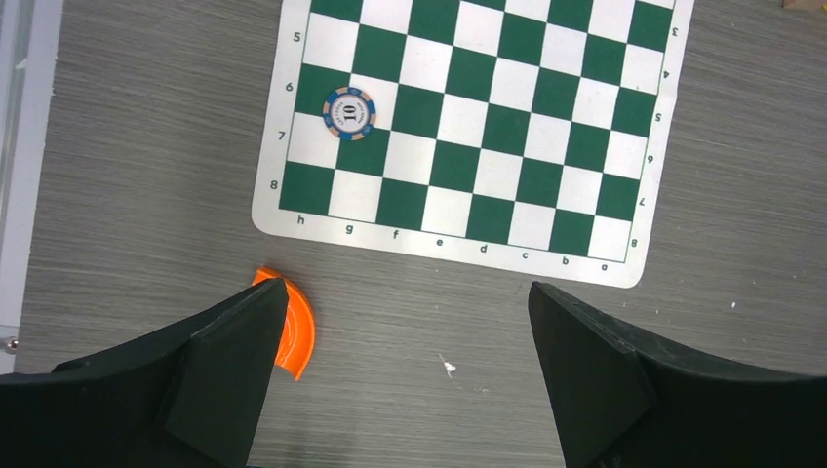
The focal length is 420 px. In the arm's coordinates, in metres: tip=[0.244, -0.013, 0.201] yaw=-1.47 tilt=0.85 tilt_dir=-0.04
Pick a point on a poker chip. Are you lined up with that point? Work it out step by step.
Poker chip: pixel (348, 112)
Spot straight below the gripper: (369, 249)
Offset right in the image ≈ -0.015 m
Offset up in the image ≈ 0.106 m
Image right, in the arm's axes = (cos(yaw), sin(yaw)) = (cos(-1.47), sin(-1.47)) = (0.101, -0.995)
Image up, in the arm's axes = (-sin(yaw), cos(yaw)) = (0.995, 0.101)
Move = offset right × image right + offset up × image up = -0.015 × (0.101, -0.995) + 0.106 × (0.995, 0.101) = (0.104, 0.026) m
New position = tip + move = (0.244, -0.013) + (0.104, 0.026) = (0.348, 0.013) m
Distance to move = √(0.104² + 0.026²) = 0.107 m
Lined up (within 0.02 m)? 0.107 ≥ 0.02, so no
